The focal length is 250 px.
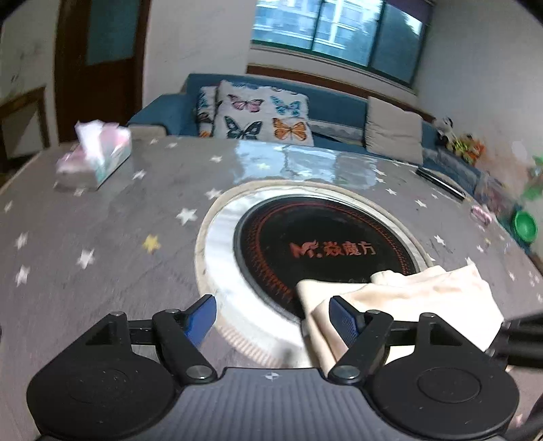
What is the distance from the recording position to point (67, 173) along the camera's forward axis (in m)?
0.271

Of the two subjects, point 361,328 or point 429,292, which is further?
point 429,292

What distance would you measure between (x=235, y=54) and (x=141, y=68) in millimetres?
715

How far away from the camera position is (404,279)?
26.6 cm

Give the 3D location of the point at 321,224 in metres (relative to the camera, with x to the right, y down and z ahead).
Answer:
(0.064, -0.018, 0.334)

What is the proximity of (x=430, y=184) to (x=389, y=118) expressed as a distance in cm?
150.6

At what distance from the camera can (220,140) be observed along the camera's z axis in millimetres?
500

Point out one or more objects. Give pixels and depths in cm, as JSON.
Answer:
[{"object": "dark flat bar", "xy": [441, 183], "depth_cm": 57.1}, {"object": "tissue box", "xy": [98, 153], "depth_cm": 28.8}, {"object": "grey star-patterned table", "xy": [102, 221], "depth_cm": 25.5}, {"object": "round black cooktop", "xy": [322, 248], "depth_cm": 29.7}, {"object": "cream folded garment", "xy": [417, 299], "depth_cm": 23.4}]

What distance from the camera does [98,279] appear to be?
19.7 cm

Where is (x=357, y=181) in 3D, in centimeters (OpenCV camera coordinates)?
(16.0, -10.6, 45.4)

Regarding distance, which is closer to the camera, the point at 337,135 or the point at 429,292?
the point at 429,292

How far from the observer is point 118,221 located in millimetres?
261

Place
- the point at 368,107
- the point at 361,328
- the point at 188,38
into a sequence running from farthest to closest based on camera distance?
the point at 368,107 > the point at 188,38 > the point at 361,328

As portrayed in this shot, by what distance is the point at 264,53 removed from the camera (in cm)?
187.5

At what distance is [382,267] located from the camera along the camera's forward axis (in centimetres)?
28.9

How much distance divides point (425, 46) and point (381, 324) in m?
3.484

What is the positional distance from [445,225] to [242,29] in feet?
6.122

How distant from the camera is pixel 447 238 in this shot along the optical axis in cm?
36.6
